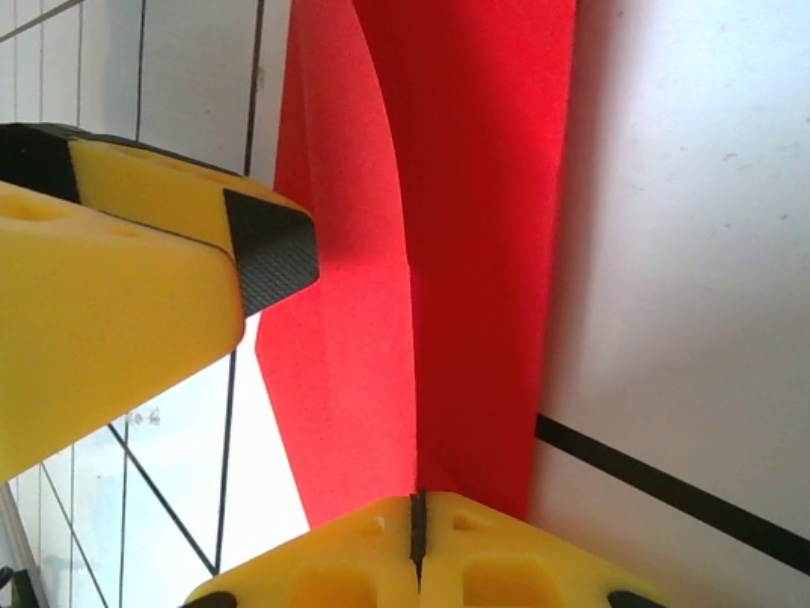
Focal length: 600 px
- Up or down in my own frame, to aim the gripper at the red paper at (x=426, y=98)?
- up
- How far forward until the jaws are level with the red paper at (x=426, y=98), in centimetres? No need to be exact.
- 4 centimetres
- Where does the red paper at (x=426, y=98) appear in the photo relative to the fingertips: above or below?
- above
